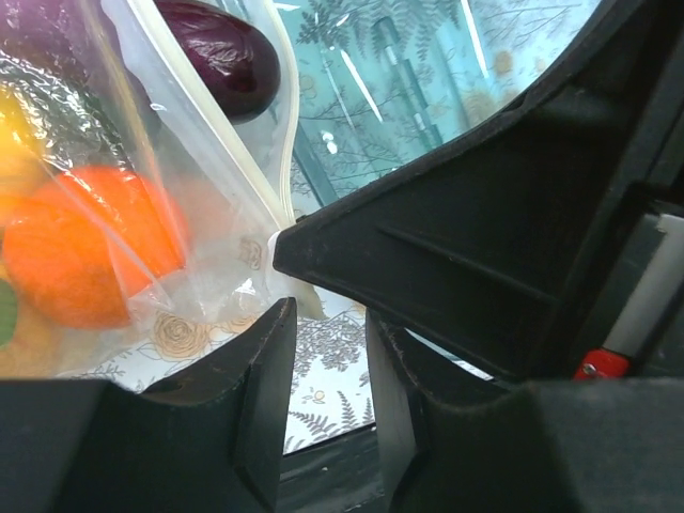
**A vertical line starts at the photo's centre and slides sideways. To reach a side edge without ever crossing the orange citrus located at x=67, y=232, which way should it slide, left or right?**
Right.

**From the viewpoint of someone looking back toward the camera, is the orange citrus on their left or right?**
Right.

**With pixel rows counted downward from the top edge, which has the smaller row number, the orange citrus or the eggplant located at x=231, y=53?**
The eggplant.

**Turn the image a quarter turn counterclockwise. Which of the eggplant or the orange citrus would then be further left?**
The eggplant.

